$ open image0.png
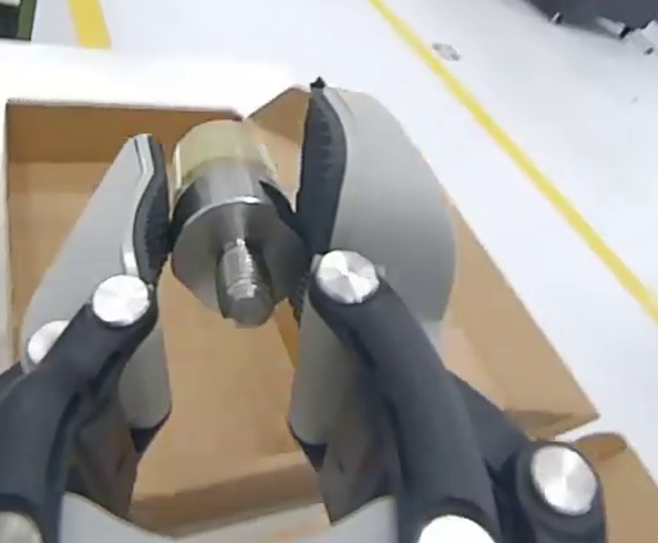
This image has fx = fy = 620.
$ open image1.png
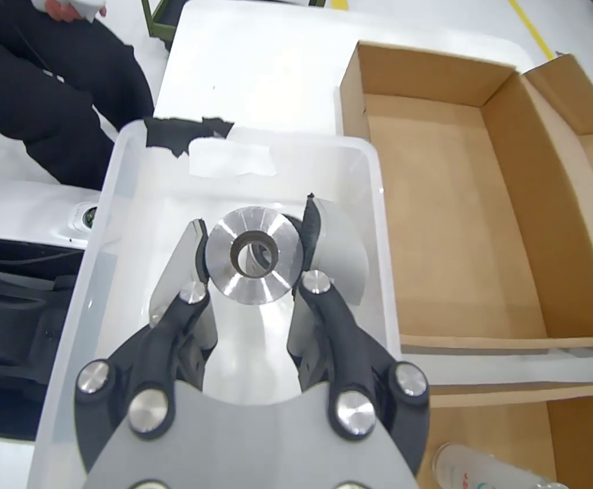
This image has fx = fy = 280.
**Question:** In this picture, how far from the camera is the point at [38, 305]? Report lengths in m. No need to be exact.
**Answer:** 0.5 metres

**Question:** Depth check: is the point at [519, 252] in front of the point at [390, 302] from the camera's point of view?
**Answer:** No

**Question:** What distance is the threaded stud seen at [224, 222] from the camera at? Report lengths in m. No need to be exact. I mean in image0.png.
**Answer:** 0.1 metres

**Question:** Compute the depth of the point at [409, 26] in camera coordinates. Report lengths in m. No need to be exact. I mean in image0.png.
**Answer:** 2.5 metres

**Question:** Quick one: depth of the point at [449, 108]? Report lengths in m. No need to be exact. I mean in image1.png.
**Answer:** 0.4 metres

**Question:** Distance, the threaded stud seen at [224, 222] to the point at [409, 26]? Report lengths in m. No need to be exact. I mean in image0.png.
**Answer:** 2.6 metres

